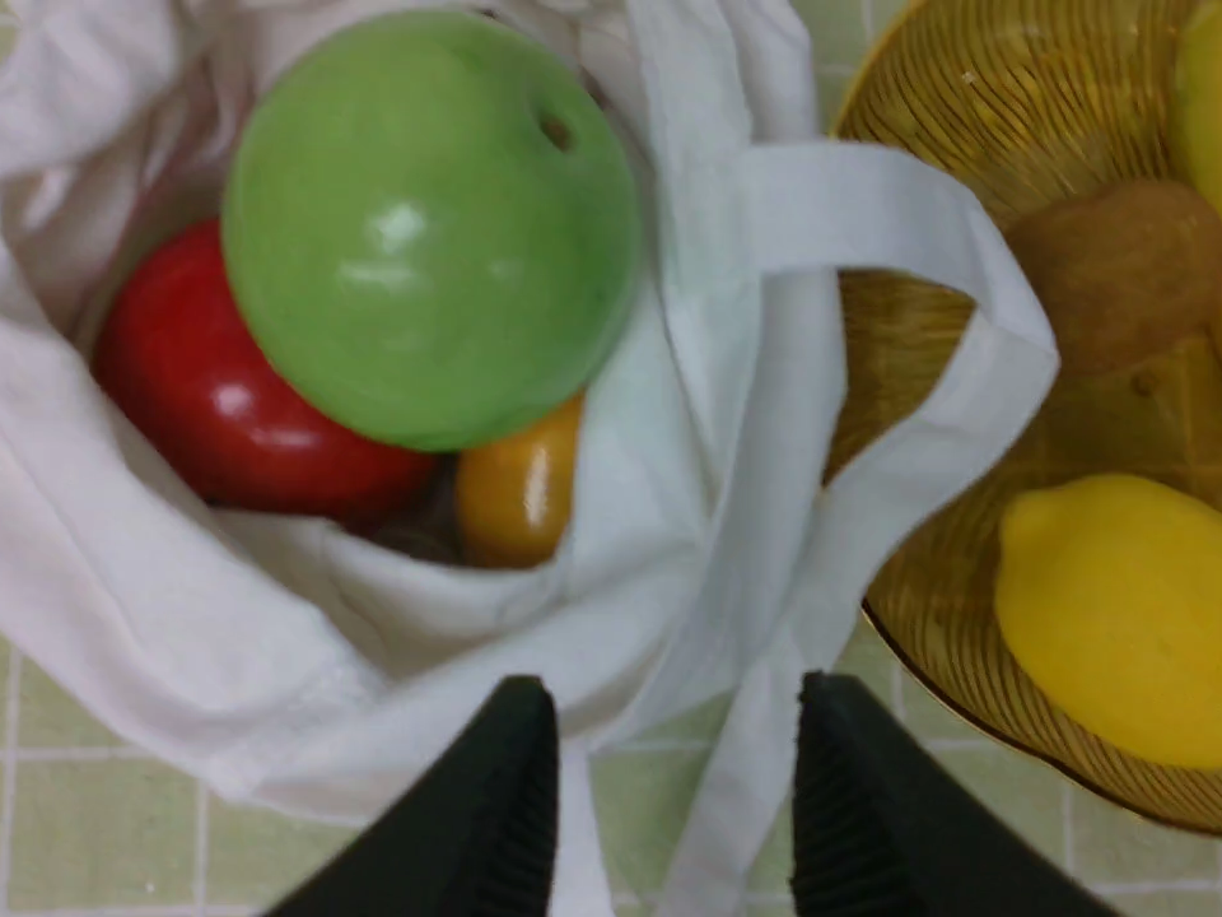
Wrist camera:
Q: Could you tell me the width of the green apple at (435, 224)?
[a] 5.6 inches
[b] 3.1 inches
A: [b] 3.1 inches
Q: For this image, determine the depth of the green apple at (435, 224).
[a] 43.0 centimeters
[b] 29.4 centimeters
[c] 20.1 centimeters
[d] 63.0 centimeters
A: [c] 20.1 centimeters
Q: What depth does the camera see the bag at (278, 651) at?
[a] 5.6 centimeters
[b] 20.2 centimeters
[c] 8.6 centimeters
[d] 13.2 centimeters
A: [b] 20.2 centimeters
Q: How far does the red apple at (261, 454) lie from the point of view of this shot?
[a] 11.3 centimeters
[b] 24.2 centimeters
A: [b] 24.2 centimeters
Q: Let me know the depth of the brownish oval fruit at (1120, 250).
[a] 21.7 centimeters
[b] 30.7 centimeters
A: [b] 30.7 centimeters
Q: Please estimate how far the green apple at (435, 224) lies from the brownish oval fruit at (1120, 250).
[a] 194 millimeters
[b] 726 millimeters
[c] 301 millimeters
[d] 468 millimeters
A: [a] 194 millimeters
